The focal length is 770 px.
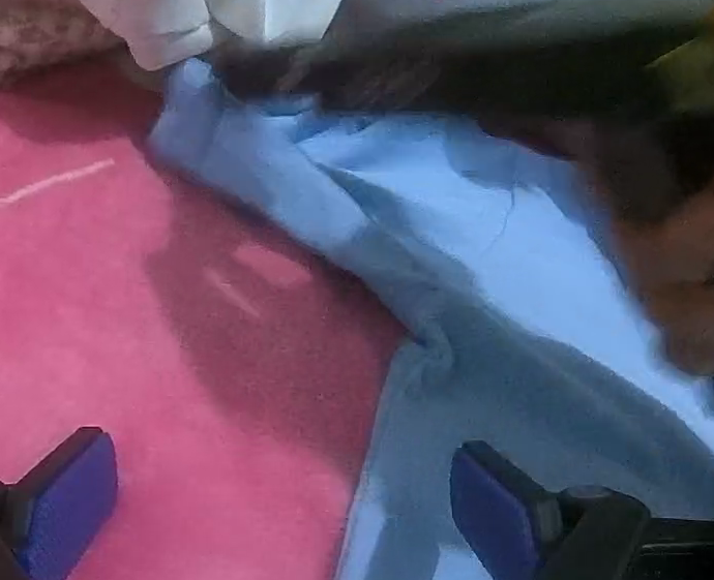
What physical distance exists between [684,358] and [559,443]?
0.052 meters

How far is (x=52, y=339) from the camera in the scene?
0.169 m

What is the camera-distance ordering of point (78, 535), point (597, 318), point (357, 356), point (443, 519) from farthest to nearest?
point (597, 318) > point (357, 356) > point (443, 519) > point (78, 535)

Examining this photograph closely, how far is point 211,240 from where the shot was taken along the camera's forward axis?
233mm

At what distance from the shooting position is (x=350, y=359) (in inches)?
8.56

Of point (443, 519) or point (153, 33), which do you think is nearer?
point (443, 519)

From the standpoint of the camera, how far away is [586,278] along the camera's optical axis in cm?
32.4

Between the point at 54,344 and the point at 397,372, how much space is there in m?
0.093

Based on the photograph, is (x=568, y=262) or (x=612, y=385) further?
(x=568, y=262)

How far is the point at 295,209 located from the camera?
0.246m

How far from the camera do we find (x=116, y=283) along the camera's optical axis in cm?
19.6

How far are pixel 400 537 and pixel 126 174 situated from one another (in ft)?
0.476

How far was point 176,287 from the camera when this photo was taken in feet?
0.677

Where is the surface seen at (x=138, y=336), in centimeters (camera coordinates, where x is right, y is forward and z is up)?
(-5.4, 18.5, -1.2)

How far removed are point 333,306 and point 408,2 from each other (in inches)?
7.45

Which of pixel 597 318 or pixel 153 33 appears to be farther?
pixel 597 318

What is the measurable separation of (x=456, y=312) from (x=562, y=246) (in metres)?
0.116

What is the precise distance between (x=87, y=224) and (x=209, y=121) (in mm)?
64

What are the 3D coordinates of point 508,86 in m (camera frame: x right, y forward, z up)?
(0.029, 0.139, 0.038)

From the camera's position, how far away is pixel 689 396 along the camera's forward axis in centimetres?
28.5

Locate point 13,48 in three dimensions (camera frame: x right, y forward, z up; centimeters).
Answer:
(-11.2, 23.0, 8.1)

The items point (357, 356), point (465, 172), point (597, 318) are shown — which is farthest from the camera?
point (465, 172)

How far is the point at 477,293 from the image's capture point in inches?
10.36
